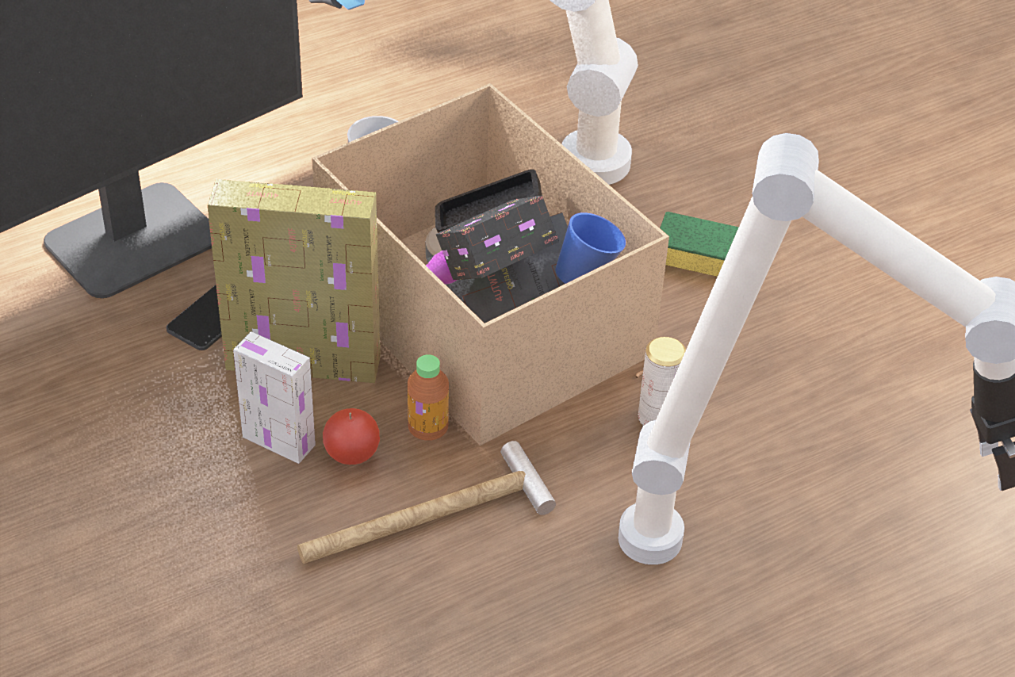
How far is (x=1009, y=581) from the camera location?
227.4cm

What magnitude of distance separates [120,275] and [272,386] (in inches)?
16.95

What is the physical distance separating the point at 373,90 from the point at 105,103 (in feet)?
1.90

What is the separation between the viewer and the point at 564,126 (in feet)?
9.50

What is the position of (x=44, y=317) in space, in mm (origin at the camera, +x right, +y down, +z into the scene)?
(-650, -30, 2554)

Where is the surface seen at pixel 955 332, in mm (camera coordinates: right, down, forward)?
(638, -8, 2589)

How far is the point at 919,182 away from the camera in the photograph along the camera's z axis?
2.82 m

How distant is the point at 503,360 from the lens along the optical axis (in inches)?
91.40

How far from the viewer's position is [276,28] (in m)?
2.61

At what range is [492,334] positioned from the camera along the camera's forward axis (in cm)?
227.2

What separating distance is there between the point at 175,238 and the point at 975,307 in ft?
4.13

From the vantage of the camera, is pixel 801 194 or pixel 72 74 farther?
pixel 72 74

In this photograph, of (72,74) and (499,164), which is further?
(499,164)

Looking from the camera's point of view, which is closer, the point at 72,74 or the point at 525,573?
the point at 525,573

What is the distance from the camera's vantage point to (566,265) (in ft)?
7.90

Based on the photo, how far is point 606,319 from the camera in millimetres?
2412

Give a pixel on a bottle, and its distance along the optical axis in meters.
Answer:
(427,399), 2.356 meters

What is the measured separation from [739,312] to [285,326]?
70.8cm
